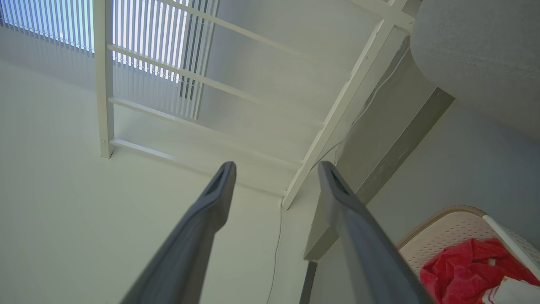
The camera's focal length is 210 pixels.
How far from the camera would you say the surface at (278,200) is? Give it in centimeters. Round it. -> 103 centimeters
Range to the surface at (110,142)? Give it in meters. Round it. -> 0.90 meters
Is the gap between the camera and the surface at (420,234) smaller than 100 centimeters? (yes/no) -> yes
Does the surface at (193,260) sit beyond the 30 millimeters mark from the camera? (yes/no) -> yes
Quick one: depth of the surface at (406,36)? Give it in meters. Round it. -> 0.78 meters
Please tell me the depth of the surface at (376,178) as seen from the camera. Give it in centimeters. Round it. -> 73 centimeters
